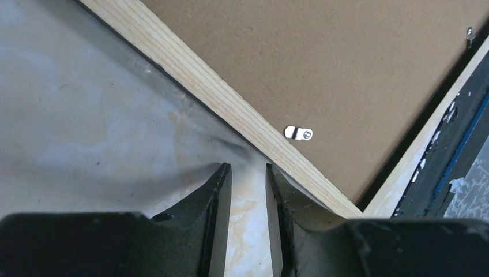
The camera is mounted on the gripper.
1. In which direction and by how much should the end effector translate sideways to align with the small metal clip at [299, 134]? Measure in mm.
33 right
2. At what distance from the camera does the small metal clip at [299, 134] appear? Measure in mm.
162
